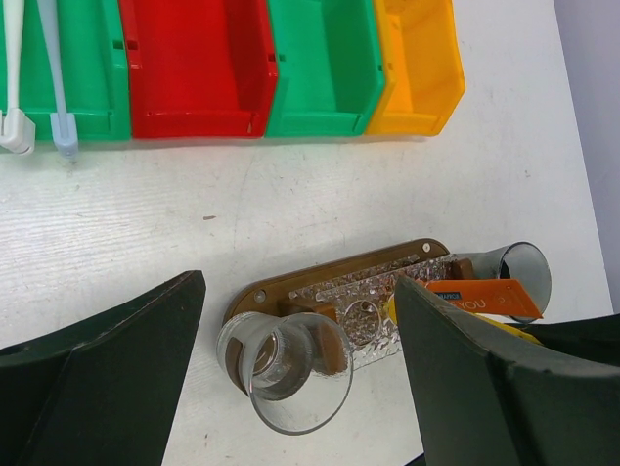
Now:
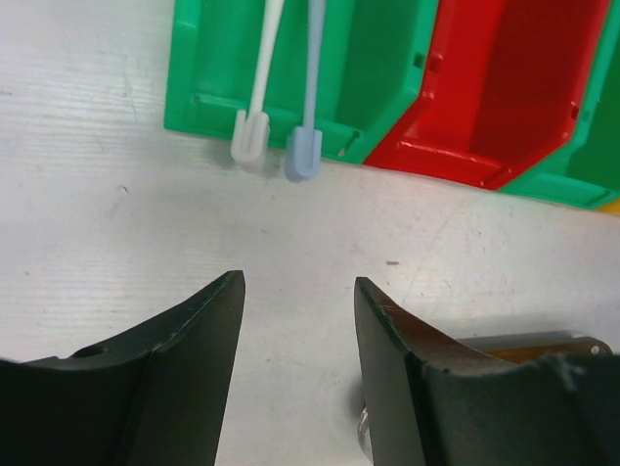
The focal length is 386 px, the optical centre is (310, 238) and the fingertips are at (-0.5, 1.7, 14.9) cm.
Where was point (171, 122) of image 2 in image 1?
out of view
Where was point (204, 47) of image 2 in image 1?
out of view
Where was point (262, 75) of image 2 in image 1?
[11, 78]
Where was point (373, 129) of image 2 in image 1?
[117, 105]
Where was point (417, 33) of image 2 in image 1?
[109, 26]
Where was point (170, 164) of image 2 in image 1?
out of view
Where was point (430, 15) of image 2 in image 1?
[115, 13]
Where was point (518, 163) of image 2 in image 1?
[259, 106]
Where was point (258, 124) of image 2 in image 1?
[11, 115]
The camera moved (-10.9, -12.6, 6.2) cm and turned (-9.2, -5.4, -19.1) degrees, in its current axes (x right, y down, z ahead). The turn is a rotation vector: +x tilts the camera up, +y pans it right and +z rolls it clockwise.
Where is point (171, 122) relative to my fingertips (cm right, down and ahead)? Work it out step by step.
In image 1: out of view, so can't triangulate
Depth ≈ 20.0 cm
Right of the camera = (x − centre x) × depth ÷ focal length = (171 − 310) × 20.0 ÷ 386 = -7.2 cm
Down from the camera = (y − centre y) × depth ÷ focal length = (122 − 238) × 20.0 ÷ 386 = -6.0 cm
From the fingertips = (right, down, depth) − fingertips = (-7.2, -6.0, 20.0) − (-0.5, 1.7, 14.9) = (-6.7, -7.7, 5.1) cm
Between the fingers? no
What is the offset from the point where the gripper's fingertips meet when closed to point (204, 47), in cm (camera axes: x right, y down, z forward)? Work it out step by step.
In image 1: out of view, so can't triangulate
Depth ≈ 22.4 cm
Right of the camera = (x − centre x) × depth ÷ focal length = (204 − 310) × 22.4 ÷ 386 = -6.2 cm
Down from the camera = (y − centre y) × depth ÷ focal length = (47 − 238) × 22.4 ÷ 386 = -11.1 cm
From the fingertips = (right, down, depth) − fingertips = (-6.2, -11.1, 22.4) − (-0.5, 1.7, 14.9) = (-5.7, -12.8, 7.5) cm
Between the fingers? no
